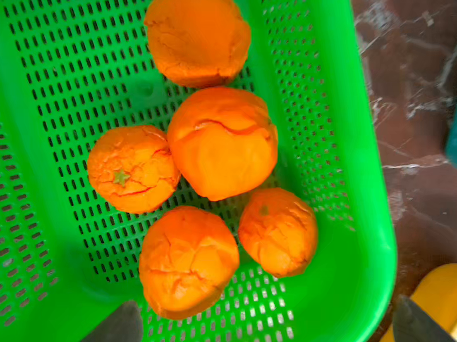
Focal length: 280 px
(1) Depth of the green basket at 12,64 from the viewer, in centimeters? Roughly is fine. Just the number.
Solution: 21
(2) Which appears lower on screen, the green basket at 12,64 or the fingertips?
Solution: the fingertips
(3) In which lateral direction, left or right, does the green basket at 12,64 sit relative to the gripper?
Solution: left
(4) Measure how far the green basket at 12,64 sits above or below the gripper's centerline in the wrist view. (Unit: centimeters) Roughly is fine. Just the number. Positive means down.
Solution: -5
